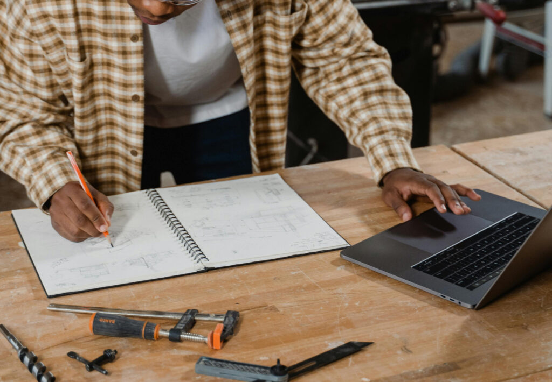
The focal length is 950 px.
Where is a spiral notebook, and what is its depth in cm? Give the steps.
Location: (178, 234)
Edges: (28, 254), (318, 216)
Size in the image = sqrt((318 - 28)^2 + (254 - 216)^2) = 292 px
Real size: about 43.2 cm
Distance = focal length * real size / size in the image = 950 * 43.2 / 292 = 140.5 cm
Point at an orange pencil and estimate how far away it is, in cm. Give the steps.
Location: (84, 185)
Edges: (68, 151), (112, 246)
Size in the image = sqrt((112 - 68)^2 + (246 - 151)^2) = 105 px
Real size: about 15.3 cm
Distance = focal length * real size / size in the image = 950 * 15.3 / 105 = 138.4 cm
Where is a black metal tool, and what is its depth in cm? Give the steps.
Location: (152, 330)
Edges: (48, 309), (233, 330)
Size in the image = sqrt((233 - 48)^2 + (330 - 309)^2) = 186 px
Real size: about 23.2 cm
Distance = focal length * real size / size in the image = 950 * 23.2 / 186 = 118.5 cm
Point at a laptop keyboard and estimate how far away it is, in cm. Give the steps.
Location: (480, 253)
Edges: (435, 276), (538, 221)
Size in the image = sqrt((538 - 435)^2 + (276 - 221)^2) = 117 px
Real size: about 16.5 cm
Distance = focal length * real size / size in the image = 950 * 16.5 / 117 = 134.0 cm
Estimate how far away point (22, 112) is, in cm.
152.4
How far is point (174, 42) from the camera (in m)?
1.606
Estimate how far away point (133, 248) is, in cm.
137.5
